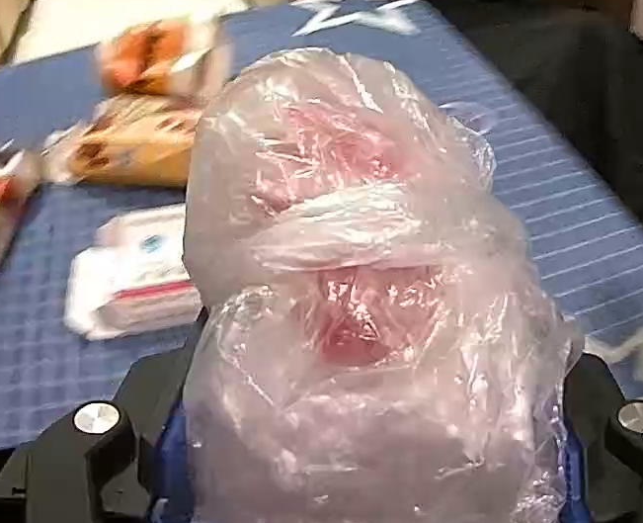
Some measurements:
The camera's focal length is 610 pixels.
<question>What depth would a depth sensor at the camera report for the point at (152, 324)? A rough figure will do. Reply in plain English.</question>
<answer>Approximately 275 millimeters.</answer>
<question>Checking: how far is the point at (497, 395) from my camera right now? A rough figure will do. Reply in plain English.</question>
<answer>The camera is 82 millimeters from the point at (497, 395).</answer>
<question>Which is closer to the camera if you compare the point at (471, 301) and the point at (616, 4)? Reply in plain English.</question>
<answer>Going with the point at (471, 301).</answer>
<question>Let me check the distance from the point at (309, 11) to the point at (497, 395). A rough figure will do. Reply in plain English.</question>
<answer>approx 498 millimeters</answer>
